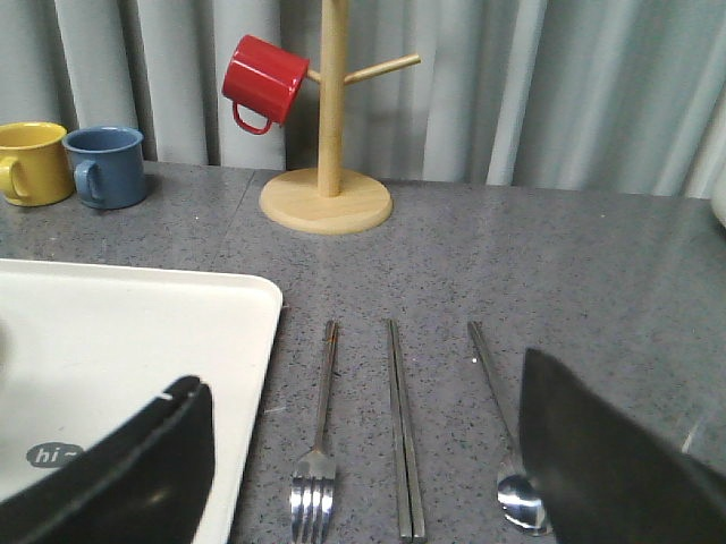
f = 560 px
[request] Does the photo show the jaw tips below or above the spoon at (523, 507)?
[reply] above
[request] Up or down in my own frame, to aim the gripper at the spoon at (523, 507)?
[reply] down
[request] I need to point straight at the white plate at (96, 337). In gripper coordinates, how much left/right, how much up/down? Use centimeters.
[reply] 20 left, 13 down
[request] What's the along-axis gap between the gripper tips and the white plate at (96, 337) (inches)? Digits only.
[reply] 11
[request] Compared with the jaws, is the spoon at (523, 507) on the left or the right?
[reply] right
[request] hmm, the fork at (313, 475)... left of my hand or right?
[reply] left
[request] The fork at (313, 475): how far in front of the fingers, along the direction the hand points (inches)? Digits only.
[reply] 6
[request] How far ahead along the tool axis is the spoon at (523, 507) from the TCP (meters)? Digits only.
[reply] 0.15
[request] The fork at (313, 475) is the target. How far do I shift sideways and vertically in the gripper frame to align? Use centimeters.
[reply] 3 left, 16 down
